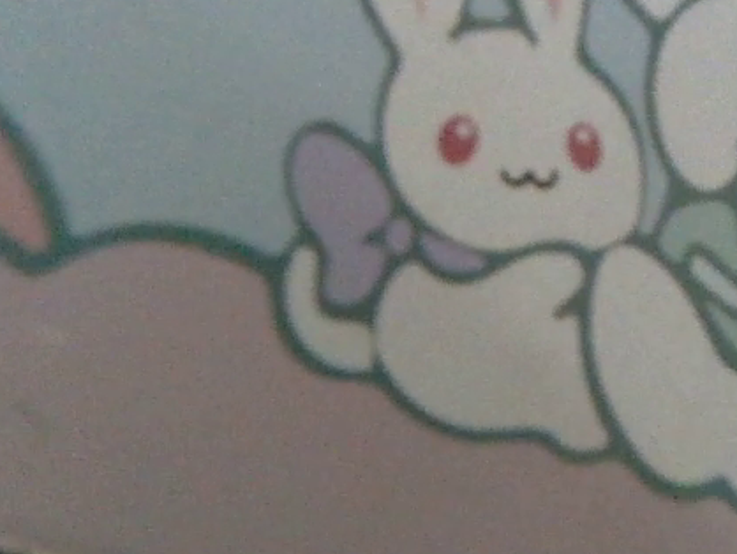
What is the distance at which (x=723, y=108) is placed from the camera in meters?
0.047

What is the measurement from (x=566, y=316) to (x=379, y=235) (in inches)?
0.54

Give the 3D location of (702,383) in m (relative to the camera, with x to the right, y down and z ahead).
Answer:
(0.023, 0.007, 0.046)

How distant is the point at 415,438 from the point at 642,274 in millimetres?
19

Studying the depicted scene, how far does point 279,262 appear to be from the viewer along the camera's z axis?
0.043 meters

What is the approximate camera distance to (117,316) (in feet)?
0.137

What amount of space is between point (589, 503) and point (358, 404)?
0.017 m

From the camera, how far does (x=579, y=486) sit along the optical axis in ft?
0.147

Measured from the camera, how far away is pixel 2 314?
4.1 cm

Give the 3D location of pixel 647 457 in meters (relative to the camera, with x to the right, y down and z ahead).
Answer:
(0.019, 0.012, 0.046)

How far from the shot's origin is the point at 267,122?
4.4cm

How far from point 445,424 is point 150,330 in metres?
0.019

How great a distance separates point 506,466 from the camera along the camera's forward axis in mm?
44

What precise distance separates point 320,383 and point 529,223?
0.057 feet

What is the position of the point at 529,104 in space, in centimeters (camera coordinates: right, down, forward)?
(1.1, -1.2, 4.6)

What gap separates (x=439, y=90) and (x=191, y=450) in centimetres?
2.7

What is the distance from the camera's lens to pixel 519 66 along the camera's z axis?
0.150 ft

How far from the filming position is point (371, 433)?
0.142 feet
